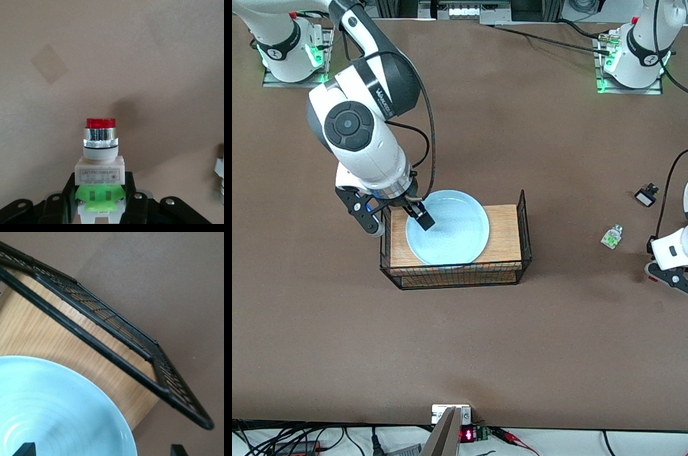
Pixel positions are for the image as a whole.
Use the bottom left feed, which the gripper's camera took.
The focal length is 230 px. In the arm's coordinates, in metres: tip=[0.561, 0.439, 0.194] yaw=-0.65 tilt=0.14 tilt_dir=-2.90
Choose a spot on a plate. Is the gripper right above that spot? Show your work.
Plate: pixel (36, 419)
Where the gripper would land: (110, 431)
Gap right in the picture: about -0.065 m
Gap up in the picture: about 0.007 m
Picture right, in the arm's axes = (cos(yaw), sin(yaw)) = (cos(-0.65), sin(-0.65)) = (0.796, -0.605)
Picture up, in the arm's axes = (-sin(yaw), cos(yaw)) = (0.605, 0.796)
Move = gap right * picture right + gap up * picture up = -0.065 * (0.796, -0.605) + 0.007 * (0.605, 0.796) = (-0.048, 0.045) m
New position = tip + move = (0.561, 0.439) + (-0.048, 0.045) = (0.513, 0.484) m
Length of the move = sqrt((-0.048)^2 + 0.045^2) = 0.066 m
Lined up (within 0.02 m)? 0.066 >= 0.02, so no
